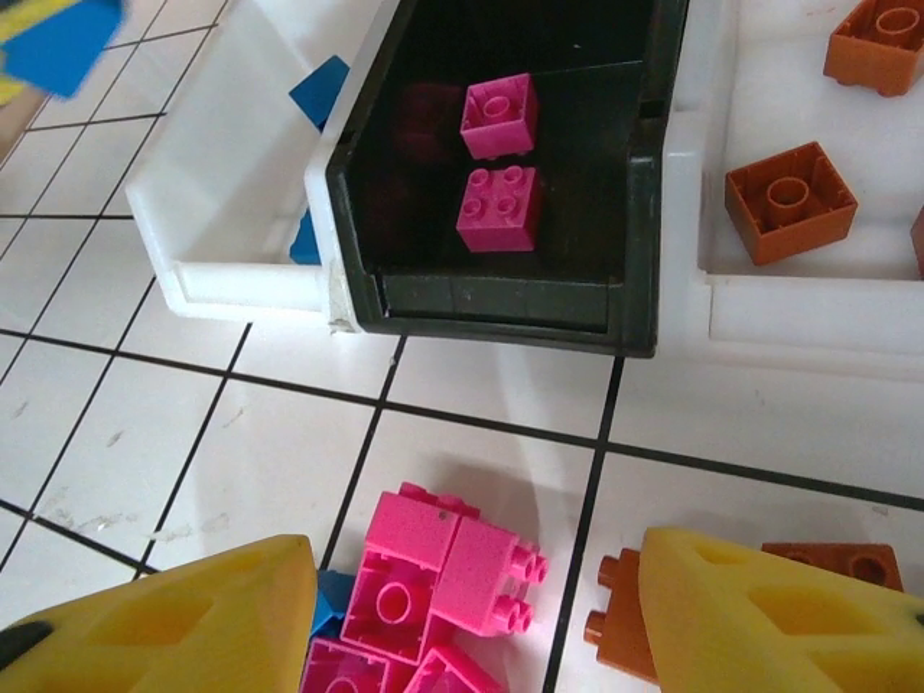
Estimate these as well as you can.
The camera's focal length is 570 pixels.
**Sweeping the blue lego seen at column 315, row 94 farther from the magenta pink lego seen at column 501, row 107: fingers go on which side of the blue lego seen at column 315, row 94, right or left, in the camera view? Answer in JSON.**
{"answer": "right"}

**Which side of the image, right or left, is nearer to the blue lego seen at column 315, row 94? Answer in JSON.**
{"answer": "left"}

